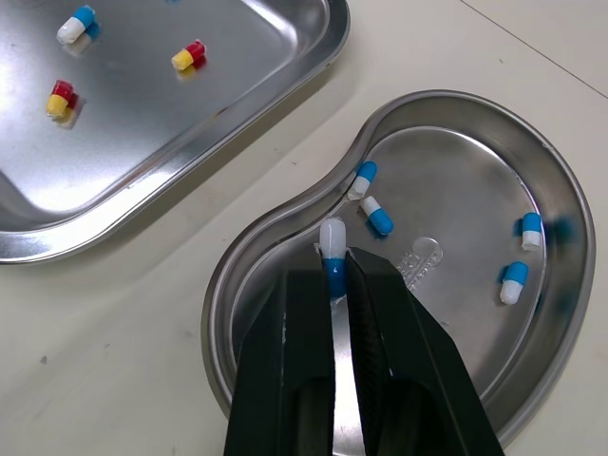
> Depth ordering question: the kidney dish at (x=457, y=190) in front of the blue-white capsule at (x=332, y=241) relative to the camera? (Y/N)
N.
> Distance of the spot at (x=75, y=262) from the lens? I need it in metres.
0.151 m from the camera.
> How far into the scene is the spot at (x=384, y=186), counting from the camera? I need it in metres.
0.175 m from the camera.
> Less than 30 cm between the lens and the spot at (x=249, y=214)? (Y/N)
Y.
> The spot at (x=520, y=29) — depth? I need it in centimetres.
Roughly 24.2 cm from the viewpoint.
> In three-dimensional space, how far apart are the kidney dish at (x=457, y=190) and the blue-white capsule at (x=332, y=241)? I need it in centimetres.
10.7 cm or so.
